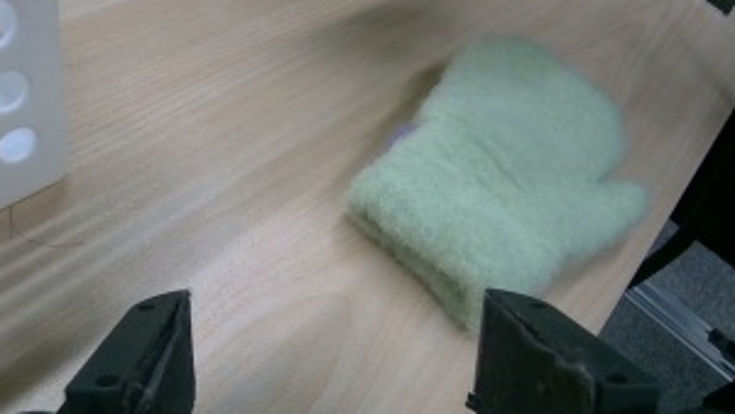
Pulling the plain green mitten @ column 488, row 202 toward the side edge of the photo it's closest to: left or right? Right.
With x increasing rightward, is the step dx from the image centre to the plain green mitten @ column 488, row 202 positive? Yes.
